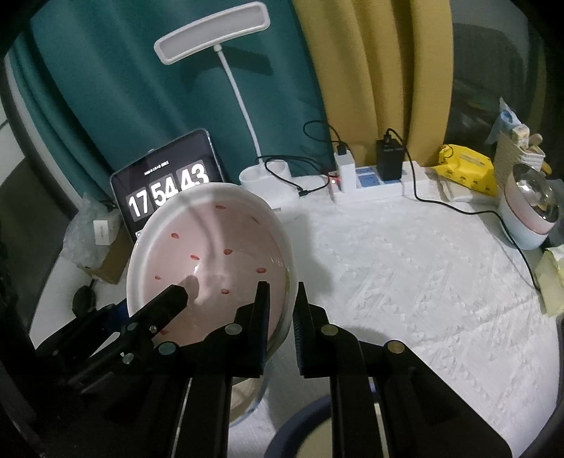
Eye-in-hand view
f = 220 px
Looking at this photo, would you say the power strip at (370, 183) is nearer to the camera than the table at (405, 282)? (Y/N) N
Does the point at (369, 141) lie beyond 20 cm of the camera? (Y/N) Y
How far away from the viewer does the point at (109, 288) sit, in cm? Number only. 36.8
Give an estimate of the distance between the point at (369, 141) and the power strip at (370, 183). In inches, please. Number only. 3.1
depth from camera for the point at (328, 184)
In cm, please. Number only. 38.9
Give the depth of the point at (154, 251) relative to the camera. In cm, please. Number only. 13.8
